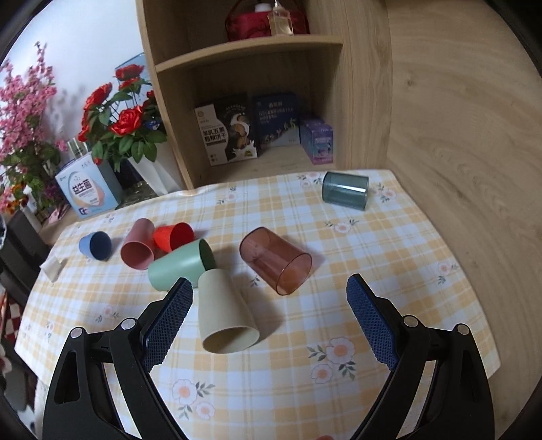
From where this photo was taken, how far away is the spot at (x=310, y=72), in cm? 58.0 cm
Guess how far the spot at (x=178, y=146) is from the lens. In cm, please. 44.5 cm
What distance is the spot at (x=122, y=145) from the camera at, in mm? 377 mm
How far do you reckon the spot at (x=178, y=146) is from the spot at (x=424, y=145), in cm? 55.8 cm
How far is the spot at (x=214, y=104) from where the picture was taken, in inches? 22.4 in
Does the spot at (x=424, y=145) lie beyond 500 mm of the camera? Nope
